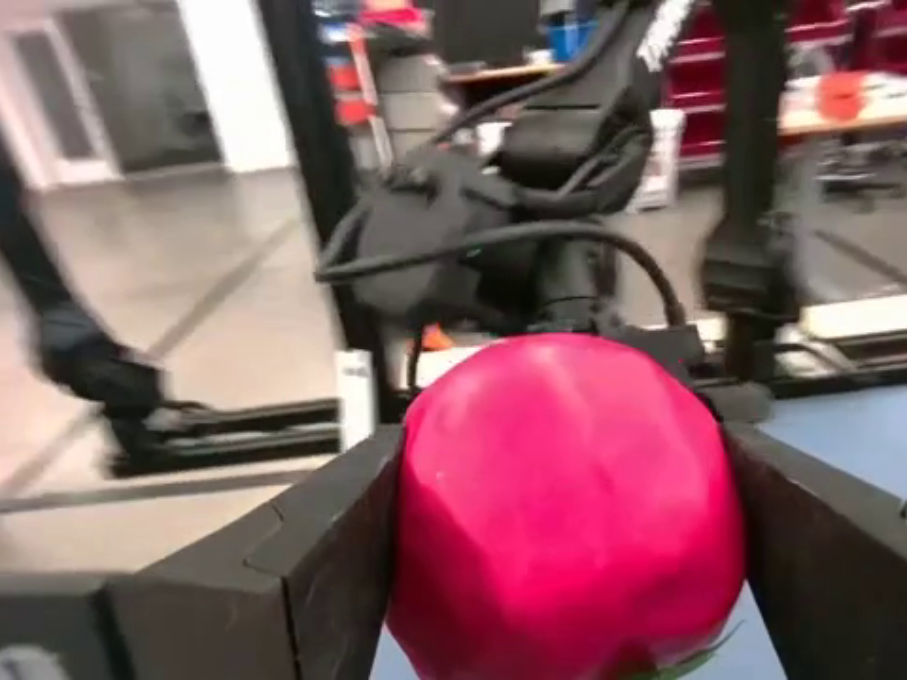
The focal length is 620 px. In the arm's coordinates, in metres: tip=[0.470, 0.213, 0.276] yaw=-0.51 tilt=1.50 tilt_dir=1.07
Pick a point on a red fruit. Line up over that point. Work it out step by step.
Red fruit: pixel (569, 531)
Where the gripper would land: (558, 449)
Error right in the image: about 0.000 m
Error up in the image: about -0.027 m
Image right, in the arm's axes = (cos(yaw), sin(yaw)) = (cos(-0.51), sin(-0.51)) = (0.873, -0.488)
Image up, in the arm's axes = (-sin(yaw), cos(yaw)) = (0.488, 0.873)
Move = error right * image right + error up * image up = 0.000 * (0.873, -0.488) + (-0.027) * (0.488, 0.873) = (-0.013, -0.024) m
Target = tip + move = (0.470, 0.213) + (-0.013, -0.024) = (0.457, 0.189) m
Distance to move = sqrt((-0.013)^2 + (-0.024)^2) = 0.027 m
Already lined up (within 0.02 m)? 0.027 >= 0.02, so no
